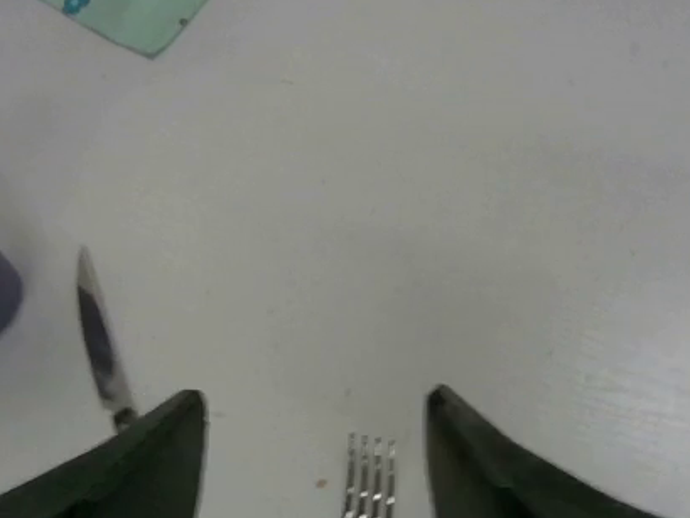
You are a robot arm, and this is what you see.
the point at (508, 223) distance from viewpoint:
35 centimetres
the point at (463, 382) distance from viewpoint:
32 centimetres
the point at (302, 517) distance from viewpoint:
31 centimetres
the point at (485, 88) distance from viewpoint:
39 centimetres
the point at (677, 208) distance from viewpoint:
32 centimetres
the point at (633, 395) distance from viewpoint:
29 centimetres
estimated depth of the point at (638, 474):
28 centimetres
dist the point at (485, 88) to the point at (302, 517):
25 centimetres
